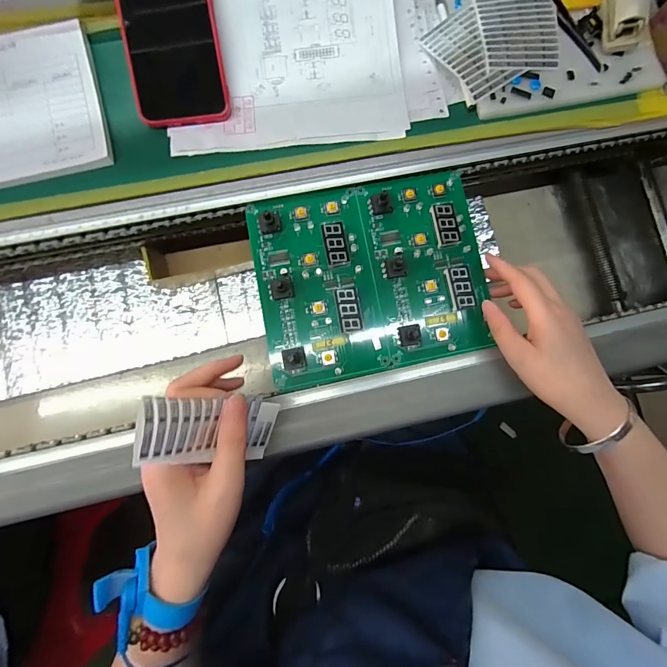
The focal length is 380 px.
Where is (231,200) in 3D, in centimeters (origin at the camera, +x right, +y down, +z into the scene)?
(-8.9, -11.9, 33.9)

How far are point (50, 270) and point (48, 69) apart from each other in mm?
200

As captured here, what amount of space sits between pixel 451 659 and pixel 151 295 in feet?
1.342

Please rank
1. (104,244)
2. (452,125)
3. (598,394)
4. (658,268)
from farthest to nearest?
(658,268), (104,244), (452,125), (598,394)

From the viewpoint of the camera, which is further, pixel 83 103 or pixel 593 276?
pixel 593 276

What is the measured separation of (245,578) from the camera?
412 millimetres

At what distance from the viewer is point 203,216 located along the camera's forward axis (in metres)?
0.349

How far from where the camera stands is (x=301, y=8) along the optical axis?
0.325m

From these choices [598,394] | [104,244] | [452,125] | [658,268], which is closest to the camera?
[598,394]

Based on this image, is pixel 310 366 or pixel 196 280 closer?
pixel 310 366

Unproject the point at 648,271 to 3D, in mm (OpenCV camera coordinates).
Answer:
(387, -76, 426)

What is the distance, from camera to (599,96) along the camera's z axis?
0.315 m

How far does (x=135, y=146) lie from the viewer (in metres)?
0.343

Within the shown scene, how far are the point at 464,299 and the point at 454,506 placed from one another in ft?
0.645

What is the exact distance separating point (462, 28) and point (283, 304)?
30.5cm

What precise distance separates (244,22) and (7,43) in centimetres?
20.5

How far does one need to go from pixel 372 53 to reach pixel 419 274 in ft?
0.687

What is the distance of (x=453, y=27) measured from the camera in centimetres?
32.4

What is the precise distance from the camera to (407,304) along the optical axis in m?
0.333

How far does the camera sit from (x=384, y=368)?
1.092ft

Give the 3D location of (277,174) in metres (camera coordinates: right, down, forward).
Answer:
(-0.048, -0.142, 0.333)

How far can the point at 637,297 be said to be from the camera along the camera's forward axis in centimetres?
42.8

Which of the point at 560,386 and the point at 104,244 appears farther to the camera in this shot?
the point at 104,244
